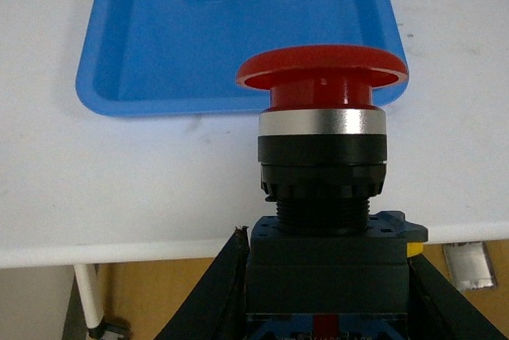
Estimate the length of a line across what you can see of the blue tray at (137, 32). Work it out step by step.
Physical span ≈ 26.3 cm
Opposite edges: (93, 8), (390, 8)
Apparent span = 390 - 93 = 297 px
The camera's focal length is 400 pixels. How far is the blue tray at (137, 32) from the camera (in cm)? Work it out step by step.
Depth = focal length × physical span / apparent span = 400 × 26.3 / 297 = 35.4 cm
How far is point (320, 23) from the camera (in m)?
0.39
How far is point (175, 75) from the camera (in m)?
0.36
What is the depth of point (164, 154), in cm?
32.3
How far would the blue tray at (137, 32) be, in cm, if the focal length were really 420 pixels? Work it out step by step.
Depth = focal length × physical span / apparent span = 420 × 26.3 / 297 = 37.2 cm
